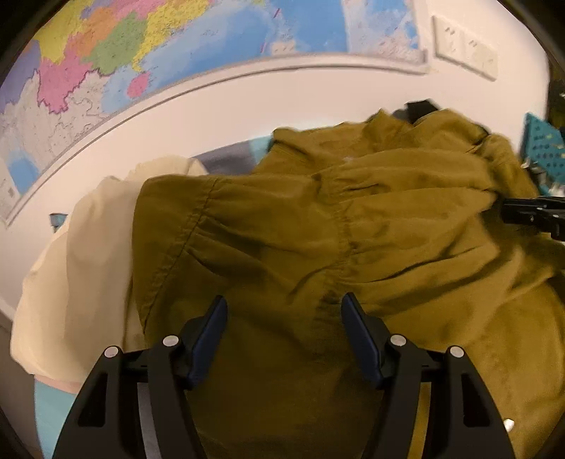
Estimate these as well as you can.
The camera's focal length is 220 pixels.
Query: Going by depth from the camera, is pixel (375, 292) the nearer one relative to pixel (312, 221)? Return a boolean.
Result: True
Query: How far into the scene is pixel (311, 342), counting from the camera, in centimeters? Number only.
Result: 11.5
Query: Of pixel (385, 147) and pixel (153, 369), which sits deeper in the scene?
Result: pixel (385, 147)
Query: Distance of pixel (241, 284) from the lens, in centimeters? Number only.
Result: 13.1
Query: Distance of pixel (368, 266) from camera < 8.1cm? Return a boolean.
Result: False
